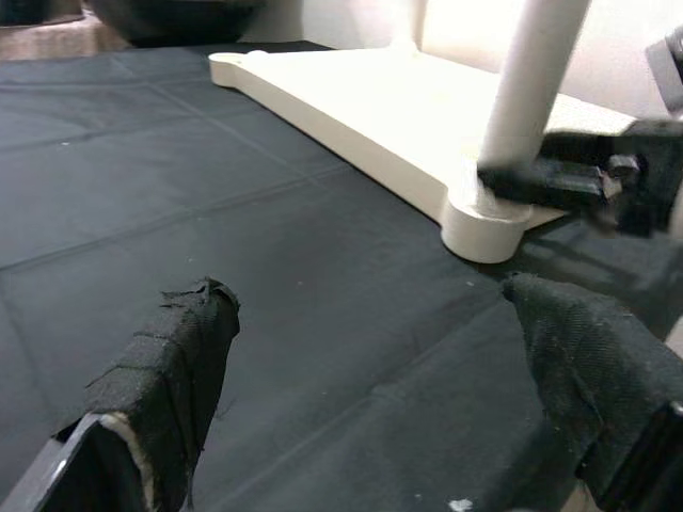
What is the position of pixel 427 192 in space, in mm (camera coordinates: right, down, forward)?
(67, -50, 341)

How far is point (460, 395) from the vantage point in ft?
0.675

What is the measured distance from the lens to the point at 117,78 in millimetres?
599

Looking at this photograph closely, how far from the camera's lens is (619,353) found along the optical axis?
0.224ft

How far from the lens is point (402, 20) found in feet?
2.500

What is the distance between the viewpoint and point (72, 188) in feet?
1.121

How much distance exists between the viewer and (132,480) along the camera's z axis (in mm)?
62

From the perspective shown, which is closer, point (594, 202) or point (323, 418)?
point (323, 418)

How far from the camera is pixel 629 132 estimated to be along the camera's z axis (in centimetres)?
24.5

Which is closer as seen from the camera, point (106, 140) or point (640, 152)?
point (640, 152)

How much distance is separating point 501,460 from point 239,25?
886 millimetres

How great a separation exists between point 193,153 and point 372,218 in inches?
7.66

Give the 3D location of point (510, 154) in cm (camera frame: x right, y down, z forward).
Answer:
(10.4, -6.3, 26.7)

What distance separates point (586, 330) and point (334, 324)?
0.559 ft

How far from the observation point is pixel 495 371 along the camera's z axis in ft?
0.719

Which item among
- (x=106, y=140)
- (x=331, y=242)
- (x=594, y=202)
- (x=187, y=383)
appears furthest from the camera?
(x=106, y=140)

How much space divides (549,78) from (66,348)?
11.43 inches

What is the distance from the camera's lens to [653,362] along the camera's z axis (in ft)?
0.213

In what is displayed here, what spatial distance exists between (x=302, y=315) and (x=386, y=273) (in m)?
0.066

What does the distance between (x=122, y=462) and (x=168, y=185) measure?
0.329 m

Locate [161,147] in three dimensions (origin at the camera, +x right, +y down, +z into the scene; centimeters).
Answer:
(-17.5, -10.5, 42.0)

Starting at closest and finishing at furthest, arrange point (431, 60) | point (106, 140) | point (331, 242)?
point (331, 242) → point (106, 140) → point (431, 60)

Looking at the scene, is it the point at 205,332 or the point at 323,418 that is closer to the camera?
the point at 205,332
